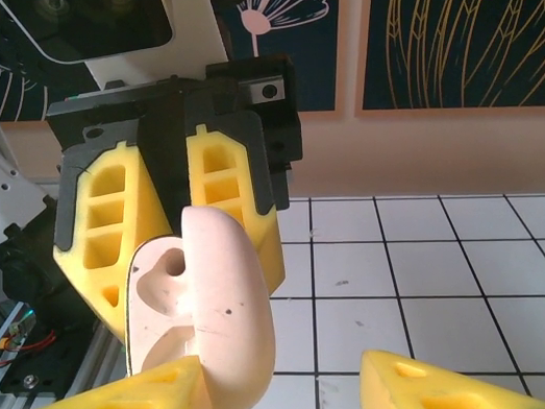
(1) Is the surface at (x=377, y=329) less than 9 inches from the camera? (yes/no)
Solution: No
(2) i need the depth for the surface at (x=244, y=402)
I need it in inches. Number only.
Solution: 3.4
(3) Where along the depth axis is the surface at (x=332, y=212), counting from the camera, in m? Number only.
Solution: 0.624
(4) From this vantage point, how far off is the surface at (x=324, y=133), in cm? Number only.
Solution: 67.5
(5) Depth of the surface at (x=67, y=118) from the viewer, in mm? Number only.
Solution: 156
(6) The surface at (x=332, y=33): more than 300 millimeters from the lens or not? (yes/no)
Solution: Yes
